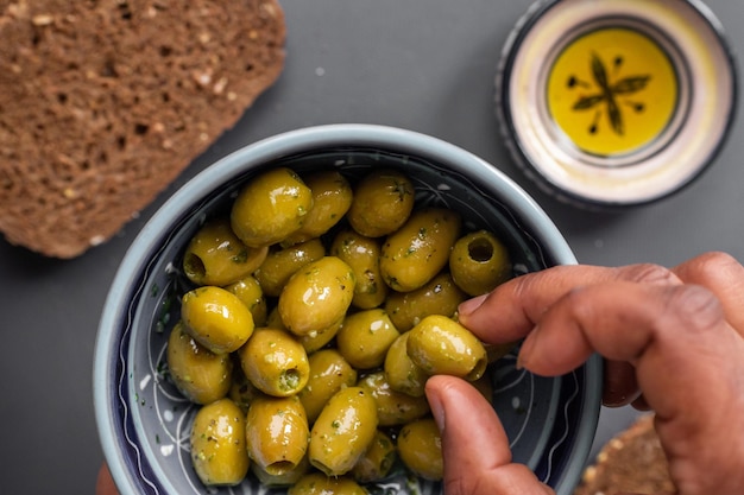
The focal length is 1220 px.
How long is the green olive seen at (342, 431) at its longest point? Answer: 2.4 cm.
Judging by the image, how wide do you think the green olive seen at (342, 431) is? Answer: 1.5 cm.
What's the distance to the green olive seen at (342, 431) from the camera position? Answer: 31.6 cm.
